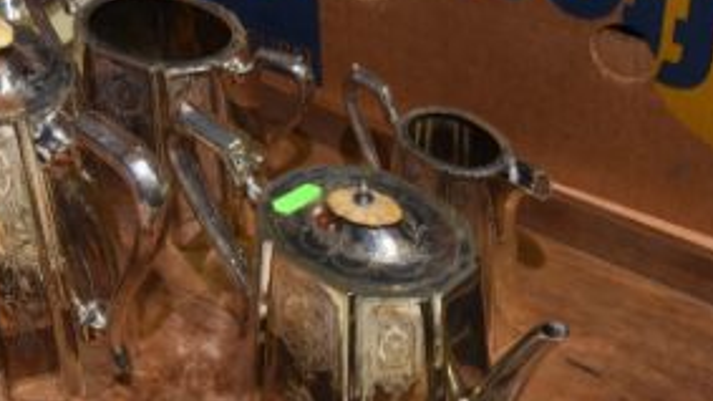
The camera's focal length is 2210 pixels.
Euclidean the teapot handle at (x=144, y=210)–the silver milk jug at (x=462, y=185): 19.0 cm
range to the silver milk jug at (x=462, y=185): 122.2 cm
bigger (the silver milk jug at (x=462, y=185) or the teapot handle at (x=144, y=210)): the silver milk jug
